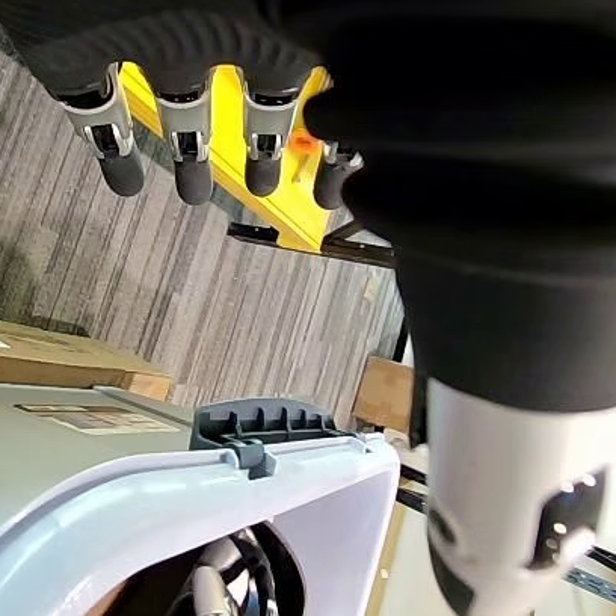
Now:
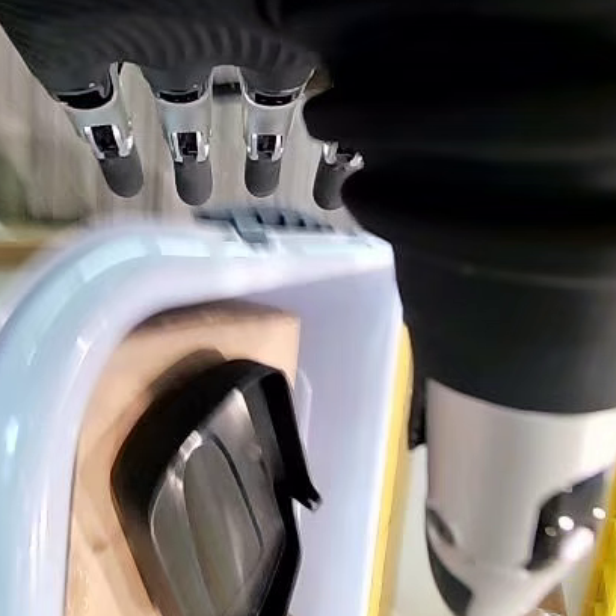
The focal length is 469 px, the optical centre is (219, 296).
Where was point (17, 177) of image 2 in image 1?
[30, 278]
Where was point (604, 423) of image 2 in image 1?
on the gripper
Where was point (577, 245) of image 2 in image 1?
on the gripper
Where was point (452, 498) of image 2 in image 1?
on the gripper
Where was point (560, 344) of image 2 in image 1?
on the gripper
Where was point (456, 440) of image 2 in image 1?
on the gripper
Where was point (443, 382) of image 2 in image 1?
on the gripper
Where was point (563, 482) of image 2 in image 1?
on the gripper
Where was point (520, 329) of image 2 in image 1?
on the gripper
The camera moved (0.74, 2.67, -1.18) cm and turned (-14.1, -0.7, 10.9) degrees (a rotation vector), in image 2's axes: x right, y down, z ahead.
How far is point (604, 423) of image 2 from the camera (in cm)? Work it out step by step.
Match in image 1: it moves with the camera, so can't triangulate
Estimated depth ≈ 6.2 cm
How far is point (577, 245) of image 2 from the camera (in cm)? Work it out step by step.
Match in image 1: it moves with the camera, so can't triangulate
Estimated depth ≈ 5.0 cm
